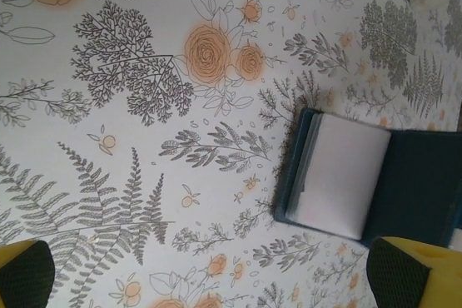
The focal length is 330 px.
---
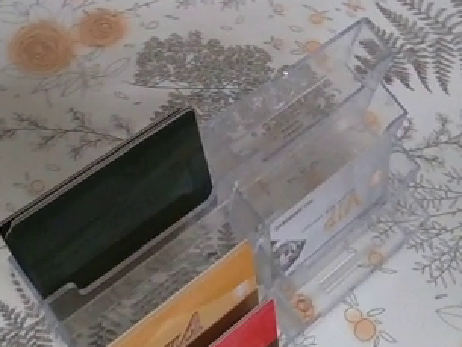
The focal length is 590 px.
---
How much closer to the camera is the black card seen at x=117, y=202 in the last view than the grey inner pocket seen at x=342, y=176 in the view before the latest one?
3.6 cm
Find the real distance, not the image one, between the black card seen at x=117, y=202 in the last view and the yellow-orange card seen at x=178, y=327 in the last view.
6.6 cm
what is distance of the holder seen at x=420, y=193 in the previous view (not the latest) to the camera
23.9 cm
